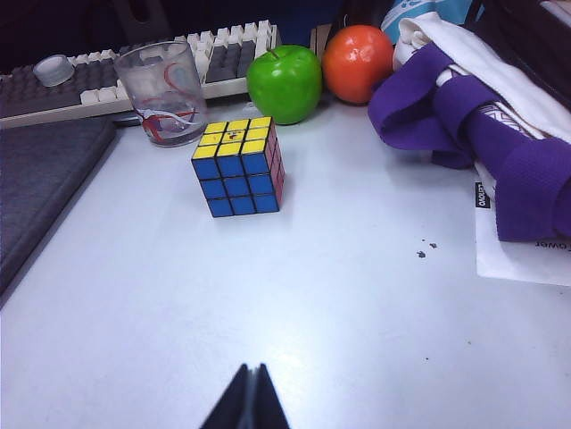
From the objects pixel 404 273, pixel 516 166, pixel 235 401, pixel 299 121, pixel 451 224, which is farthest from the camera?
pixel 299 121

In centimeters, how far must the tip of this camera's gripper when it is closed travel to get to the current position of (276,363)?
13.9

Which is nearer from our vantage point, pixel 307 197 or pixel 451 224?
pixel 451 224

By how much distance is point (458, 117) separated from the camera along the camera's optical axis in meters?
0.282

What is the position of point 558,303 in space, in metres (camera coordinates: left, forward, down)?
(-0.149, 0.226, 0.050)

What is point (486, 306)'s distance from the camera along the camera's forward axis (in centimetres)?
23.2

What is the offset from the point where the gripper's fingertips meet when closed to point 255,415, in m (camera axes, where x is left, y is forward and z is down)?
(-0.002, -0.015, 0.003)

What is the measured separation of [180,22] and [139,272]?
1.420ft

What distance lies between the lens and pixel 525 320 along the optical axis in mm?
221

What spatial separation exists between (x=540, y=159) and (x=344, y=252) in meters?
0.129

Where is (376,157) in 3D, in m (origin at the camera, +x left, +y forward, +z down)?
(-0.078, 0.369, -0.050)

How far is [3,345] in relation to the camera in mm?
270

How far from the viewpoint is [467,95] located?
0.928ft

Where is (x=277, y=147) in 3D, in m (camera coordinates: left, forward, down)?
(0.012, 0.345, -0.056)

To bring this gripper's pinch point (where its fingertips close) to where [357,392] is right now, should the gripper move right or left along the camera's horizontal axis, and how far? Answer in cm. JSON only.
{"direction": "right", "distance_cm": 4.3}

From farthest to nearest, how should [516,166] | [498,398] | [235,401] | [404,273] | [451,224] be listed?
1. [451,224]
2. [404,273]
3. [516,166]
4. [498,398]
5. [235,401]

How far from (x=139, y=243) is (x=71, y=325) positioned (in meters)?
0.080

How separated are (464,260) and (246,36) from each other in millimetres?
423

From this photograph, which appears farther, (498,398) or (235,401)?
(498,398)

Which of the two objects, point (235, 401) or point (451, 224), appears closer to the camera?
point (235, 401)

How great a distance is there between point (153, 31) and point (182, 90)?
0.718ft

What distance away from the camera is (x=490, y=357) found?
0.684 feet

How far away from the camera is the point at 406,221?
298 millimetres

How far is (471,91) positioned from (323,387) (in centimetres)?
21.5

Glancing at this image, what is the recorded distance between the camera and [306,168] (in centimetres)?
37.5

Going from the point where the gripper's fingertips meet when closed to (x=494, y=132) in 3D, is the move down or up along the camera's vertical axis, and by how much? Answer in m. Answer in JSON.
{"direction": "up", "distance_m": 0.089}

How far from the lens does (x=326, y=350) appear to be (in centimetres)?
22.7
